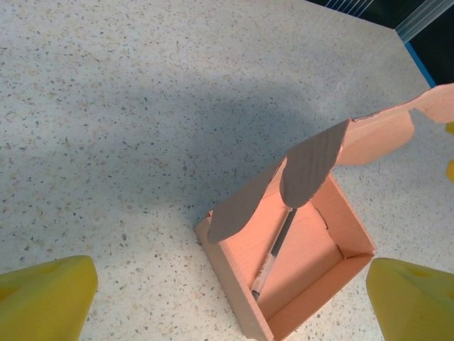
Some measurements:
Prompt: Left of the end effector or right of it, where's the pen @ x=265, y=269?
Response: Right

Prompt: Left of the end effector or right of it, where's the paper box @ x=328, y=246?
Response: Right

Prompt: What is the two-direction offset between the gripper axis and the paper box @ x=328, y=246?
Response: 10.8 cm to the right, 14.1 cm down

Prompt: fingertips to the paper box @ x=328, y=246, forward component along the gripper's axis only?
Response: 16.7 cm

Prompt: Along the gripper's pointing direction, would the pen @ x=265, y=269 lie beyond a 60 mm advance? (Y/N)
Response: Y

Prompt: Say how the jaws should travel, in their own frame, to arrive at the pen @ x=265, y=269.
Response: 3.3 cm to the right, 12.6 cm down, 12.0 cm forward

